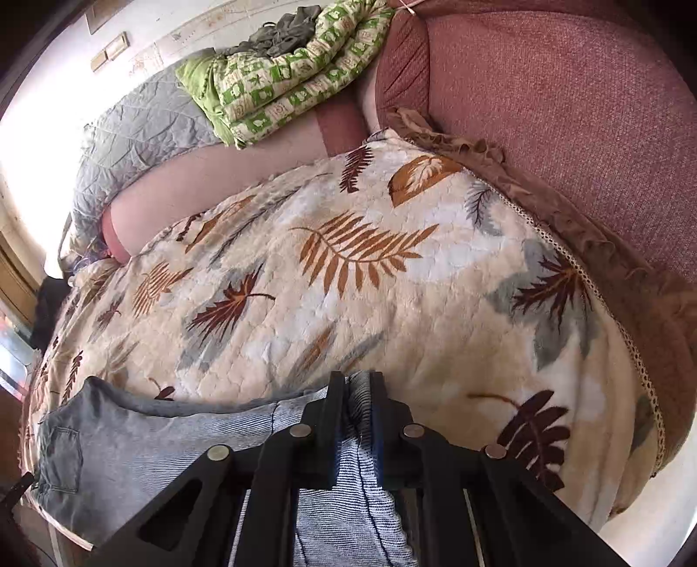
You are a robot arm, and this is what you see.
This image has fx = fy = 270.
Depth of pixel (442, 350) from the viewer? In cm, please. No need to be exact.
20 centimeters
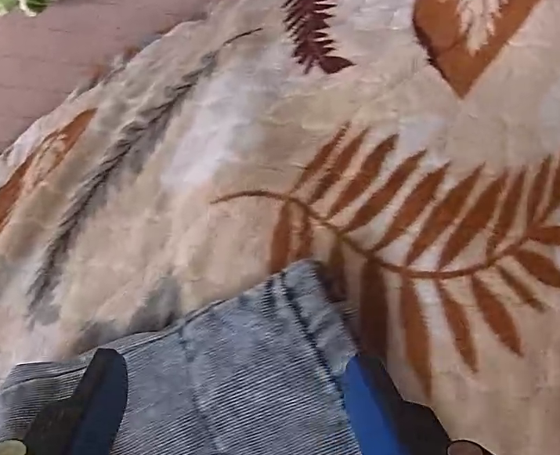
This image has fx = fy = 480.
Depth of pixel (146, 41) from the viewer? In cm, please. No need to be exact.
46 centimeters
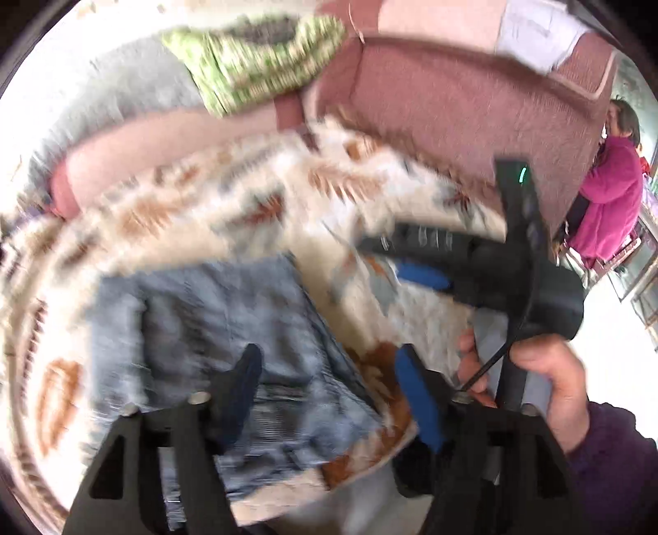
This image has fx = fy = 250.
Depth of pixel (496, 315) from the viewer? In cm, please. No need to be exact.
14 centimeters
